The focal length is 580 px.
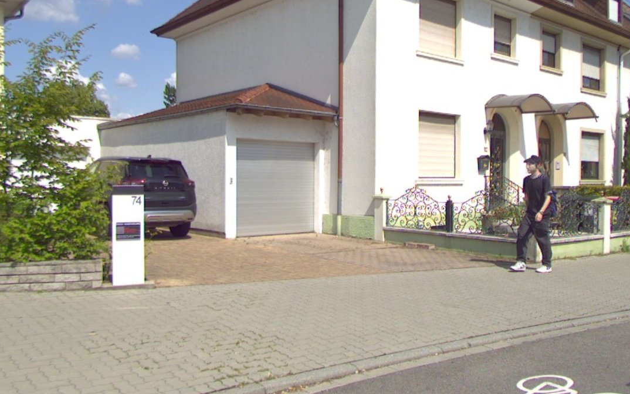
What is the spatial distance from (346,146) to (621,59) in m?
13.0

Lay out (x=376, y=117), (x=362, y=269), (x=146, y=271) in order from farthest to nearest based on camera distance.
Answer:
(x=376, y=117) > (x=362, y=269) > (x=146, y=271)

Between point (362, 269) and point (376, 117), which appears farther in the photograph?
point (376, 117)

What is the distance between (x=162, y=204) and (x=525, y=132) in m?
10.7

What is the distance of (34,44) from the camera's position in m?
6.87

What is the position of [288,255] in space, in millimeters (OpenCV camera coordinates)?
(-469, 971, 10049)

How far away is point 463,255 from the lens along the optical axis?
34.9 ft

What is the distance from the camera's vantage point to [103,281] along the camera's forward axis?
6.86 metres

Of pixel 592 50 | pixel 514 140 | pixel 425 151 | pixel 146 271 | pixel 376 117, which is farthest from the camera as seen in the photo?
pixel 592 50

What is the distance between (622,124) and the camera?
2098cm

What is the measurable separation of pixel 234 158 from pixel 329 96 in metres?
3.00

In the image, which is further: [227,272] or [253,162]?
[253,162]

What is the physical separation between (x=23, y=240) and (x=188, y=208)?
5.48 meters

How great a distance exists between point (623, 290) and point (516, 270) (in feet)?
4.98

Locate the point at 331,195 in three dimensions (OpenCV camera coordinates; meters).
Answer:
(0.38, -0.04, 14.03)

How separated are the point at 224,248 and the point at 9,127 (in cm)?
491

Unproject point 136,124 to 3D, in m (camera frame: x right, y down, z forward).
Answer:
(-4.94, -1.91, 15.91)

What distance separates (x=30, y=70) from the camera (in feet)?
22.4

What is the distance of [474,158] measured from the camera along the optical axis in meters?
15.3

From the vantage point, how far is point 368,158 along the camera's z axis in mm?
13033

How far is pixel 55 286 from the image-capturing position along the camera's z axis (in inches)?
260

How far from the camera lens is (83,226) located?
682cm

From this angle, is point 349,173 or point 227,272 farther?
point 349,173
